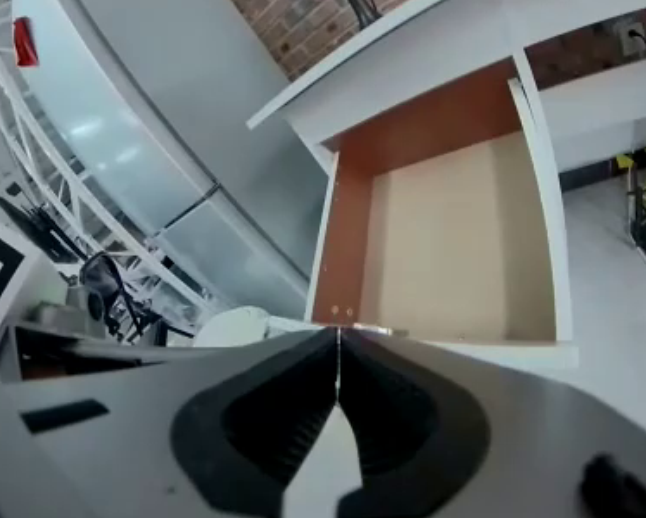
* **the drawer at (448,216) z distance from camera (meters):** 0.35
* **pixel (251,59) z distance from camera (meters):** 0.66
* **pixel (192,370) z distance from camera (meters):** 0.07
